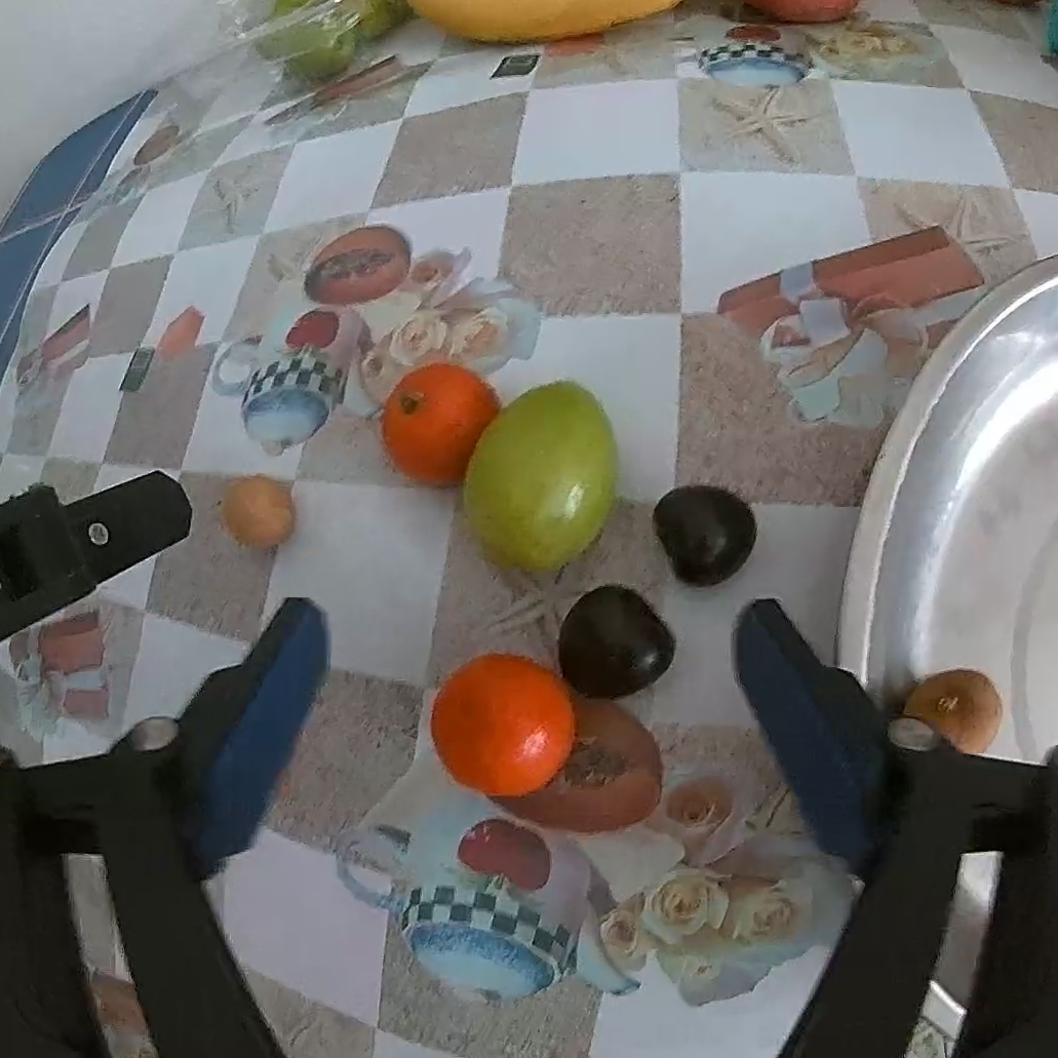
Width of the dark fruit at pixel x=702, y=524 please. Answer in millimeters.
24 millimeters
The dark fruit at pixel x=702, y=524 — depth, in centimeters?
15.0 centimeters
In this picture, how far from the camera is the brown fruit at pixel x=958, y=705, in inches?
4.3 inches
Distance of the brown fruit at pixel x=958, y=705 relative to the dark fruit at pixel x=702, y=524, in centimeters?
8.0 centimeters
